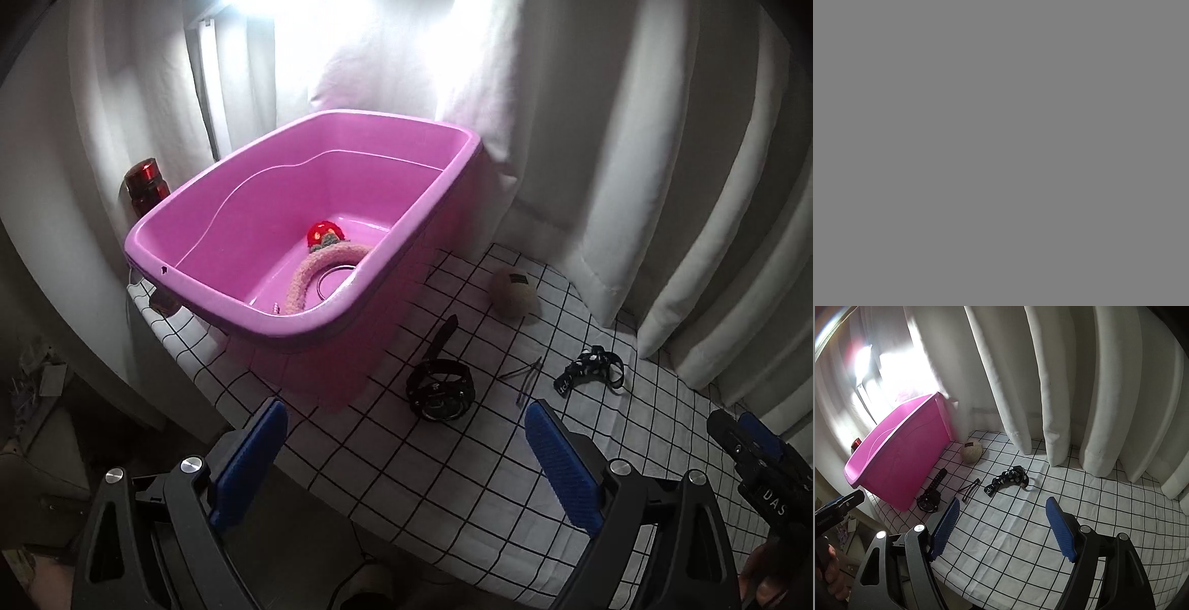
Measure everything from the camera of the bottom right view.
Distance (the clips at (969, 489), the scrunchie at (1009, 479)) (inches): 4.0
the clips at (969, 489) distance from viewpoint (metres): 0.345
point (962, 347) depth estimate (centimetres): 27.0
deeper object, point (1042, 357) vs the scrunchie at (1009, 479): scrunchie at (1009, 479)
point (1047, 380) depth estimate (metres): 0.195
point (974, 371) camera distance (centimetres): 33.0
